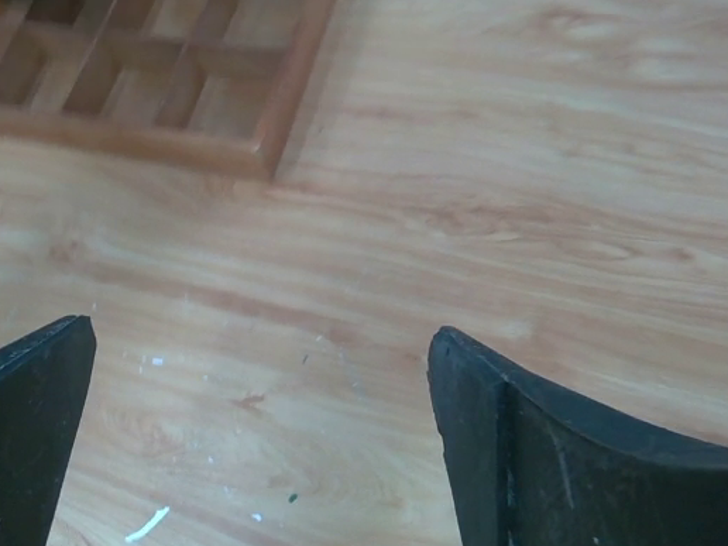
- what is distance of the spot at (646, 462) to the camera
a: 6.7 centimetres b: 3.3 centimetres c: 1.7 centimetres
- a
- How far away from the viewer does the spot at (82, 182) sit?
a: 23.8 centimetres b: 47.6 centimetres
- b
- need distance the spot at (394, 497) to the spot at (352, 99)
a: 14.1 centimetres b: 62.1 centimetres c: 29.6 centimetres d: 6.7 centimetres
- c
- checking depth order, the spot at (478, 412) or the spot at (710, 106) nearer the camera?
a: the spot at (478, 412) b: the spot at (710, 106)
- a
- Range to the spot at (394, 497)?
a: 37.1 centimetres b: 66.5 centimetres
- a
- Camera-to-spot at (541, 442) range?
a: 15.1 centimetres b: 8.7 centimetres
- b
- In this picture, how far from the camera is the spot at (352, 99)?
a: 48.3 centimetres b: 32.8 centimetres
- a
